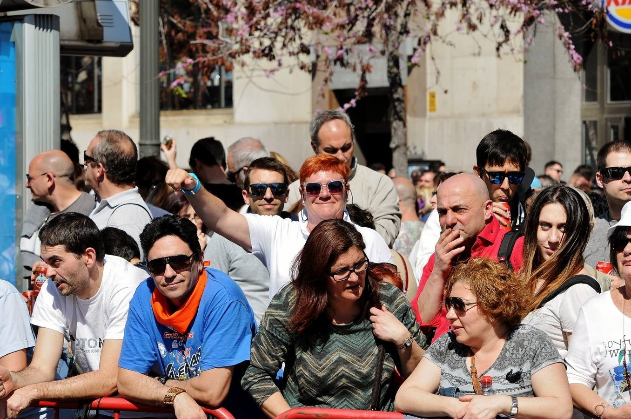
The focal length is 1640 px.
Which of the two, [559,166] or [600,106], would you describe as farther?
[600,106]

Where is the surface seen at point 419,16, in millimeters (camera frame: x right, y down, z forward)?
(2018, -3743, 31844)

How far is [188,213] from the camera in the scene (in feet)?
45.8

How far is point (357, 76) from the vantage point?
1329 inches

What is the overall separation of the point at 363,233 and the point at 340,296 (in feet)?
4.25

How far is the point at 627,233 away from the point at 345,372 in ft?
5.14

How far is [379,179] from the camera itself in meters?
12.6

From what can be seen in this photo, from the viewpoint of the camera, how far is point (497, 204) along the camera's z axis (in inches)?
402

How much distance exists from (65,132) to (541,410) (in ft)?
58.4

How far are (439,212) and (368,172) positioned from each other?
11.8ft

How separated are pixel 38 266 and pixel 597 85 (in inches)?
895

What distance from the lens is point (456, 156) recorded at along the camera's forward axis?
33.2m

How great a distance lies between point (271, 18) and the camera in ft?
88.7

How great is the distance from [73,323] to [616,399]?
351 cm

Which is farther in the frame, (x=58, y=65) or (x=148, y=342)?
(x=58, y=65)

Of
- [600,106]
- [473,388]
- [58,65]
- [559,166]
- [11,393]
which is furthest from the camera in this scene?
[600,106]

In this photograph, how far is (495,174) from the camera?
10.5 metres

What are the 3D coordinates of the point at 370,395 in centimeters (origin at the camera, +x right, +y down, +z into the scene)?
(28, 94, 830)

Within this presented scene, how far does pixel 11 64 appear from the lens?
1367 centimetres

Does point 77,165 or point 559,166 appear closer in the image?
point 77,165

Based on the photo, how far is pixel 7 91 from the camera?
1373 centimetres

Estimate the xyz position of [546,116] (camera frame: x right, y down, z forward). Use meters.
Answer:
(4.52, -1.83, 32.16)

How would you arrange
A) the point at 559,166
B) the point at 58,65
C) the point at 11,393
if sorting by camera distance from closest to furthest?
the point at 11,393 < the point at 58,65 < the point at 559,166
